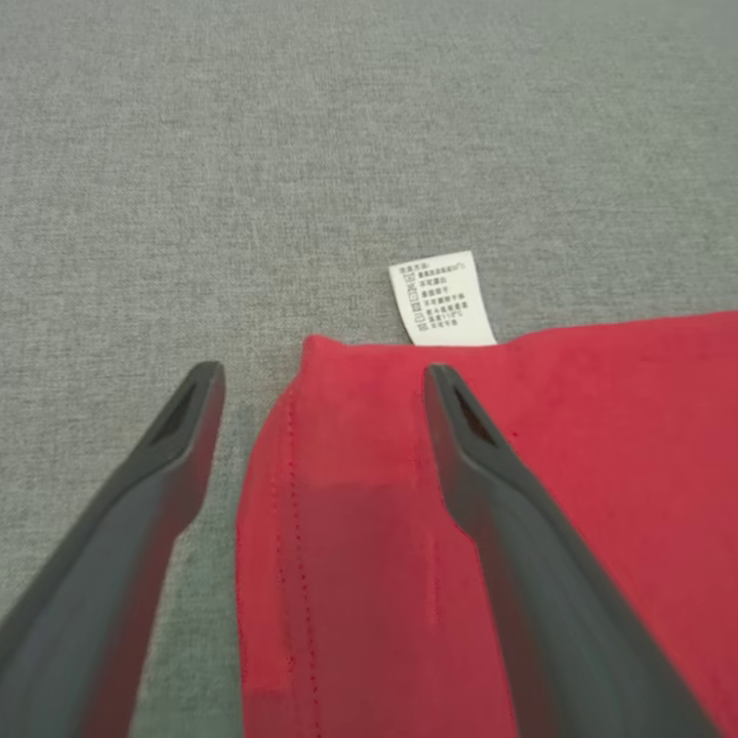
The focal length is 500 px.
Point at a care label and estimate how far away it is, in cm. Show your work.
Position in the image: (440, 297)
Opposite edges: (428, 258), (452, 345)
Span in pixels = sqrt((452 - 428)^2 + (345 - 258)^2) = 90 px
True span: about 2.8 cm
Depth = focal length * true span / span in pixels = 500 * 2.8 / 90 = 15.6 cm
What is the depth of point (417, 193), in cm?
16.2
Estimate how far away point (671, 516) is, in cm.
12.9
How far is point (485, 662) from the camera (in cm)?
11.6
